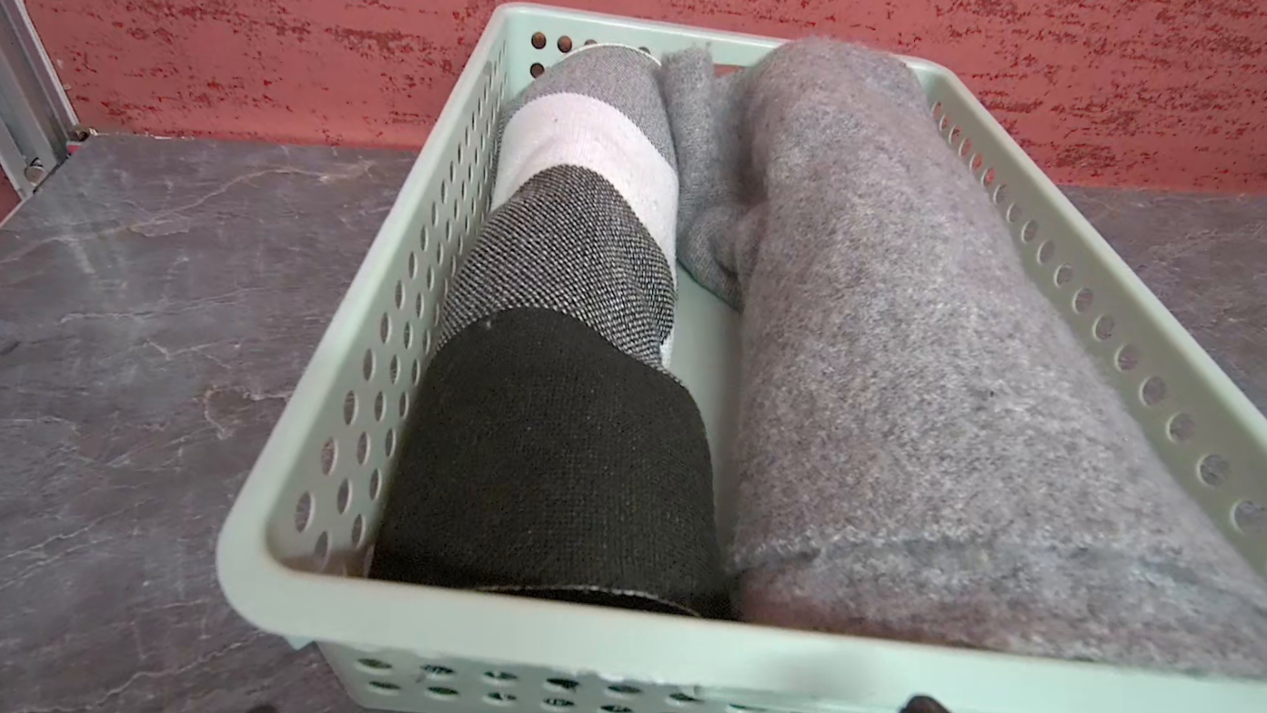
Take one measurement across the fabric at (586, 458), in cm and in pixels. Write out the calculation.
Real size ~ 8.7 cm
Endpoints: (406, 438), (710, 473)
Apparent size = sqrt((710 - 406)**2 + (473 - 438)**2) = 306 px
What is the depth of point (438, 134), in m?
0.228
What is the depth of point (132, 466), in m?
0.216
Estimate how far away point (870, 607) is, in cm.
13.9
